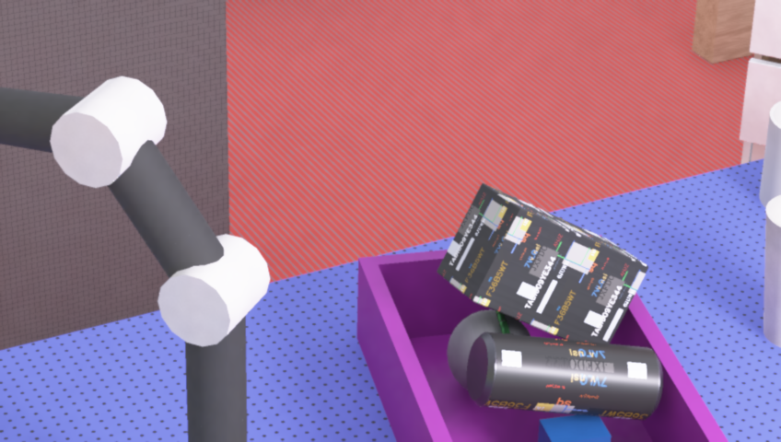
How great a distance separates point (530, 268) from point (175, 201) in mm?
309

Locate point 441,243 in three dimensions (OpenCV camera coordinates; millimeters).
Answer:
(44, 20, 1803)

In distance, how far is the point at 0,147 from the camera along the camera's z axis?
2.97 m

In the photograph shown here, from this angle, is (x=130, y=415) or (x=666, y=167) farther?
(x=666, y=167)

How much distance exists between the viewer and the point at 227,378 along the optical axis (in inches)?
53.85

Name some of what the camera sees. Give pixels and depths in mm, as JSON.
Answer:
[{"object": "box", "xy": [541, 268], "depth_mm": 1518}]

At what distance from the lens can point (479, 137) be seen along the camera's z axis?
3.79 m

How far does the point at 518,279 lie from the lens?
59.59 inches

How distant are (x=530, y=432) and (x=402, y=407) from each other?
0.11 metres

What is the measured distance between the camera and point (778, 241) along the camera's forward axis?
1.62 m

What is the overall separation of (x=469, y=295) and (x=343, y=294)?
9.35 inches

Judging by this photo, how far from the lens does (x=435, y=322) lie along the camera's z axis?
166.3cm

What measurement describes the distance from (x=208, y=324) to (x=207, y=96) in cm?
178.8

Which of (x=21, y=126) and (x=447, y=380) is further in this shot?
(x=447, y=380)

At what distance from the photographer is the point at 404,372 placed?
1.50 metres

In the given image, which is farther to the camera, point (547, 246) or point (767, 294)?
point (767, 294)

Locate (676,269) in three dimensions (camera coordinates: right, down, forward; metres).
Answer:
(0.245, 0.041, 1.775)

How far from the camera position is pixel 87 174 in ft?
4.32
